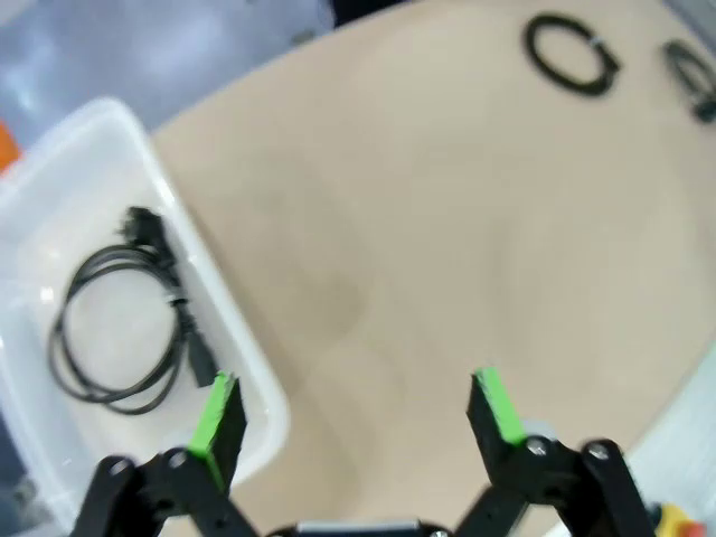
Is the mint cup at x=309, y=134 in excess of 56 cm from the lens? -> The camera can't see the mint cup from here.
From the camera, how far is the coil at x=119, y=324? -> 34.7 cm.
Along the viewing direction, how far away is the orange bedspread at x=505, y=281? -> No orange bedspread in view, so I can't say.
